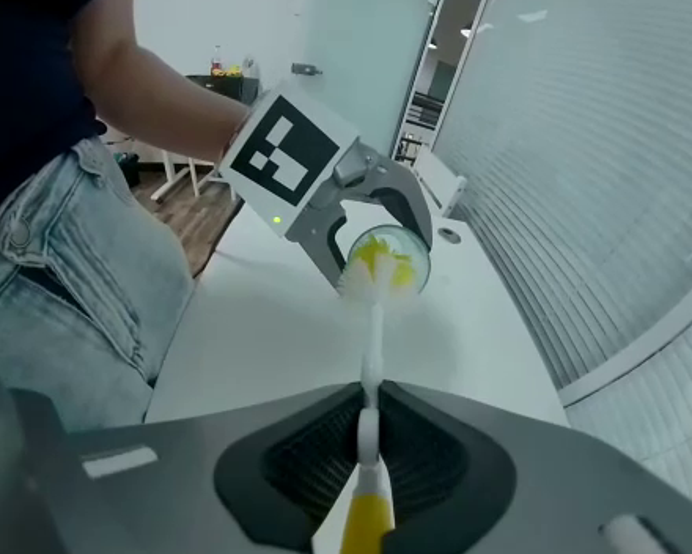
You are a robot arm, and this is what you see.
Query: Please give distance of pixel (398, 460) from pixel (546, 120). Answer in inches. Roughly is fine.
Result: 28
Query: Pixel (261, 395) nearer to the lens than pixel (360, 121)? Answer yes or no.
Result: yes
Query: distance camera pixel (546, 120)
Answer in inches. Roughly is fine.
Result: 15
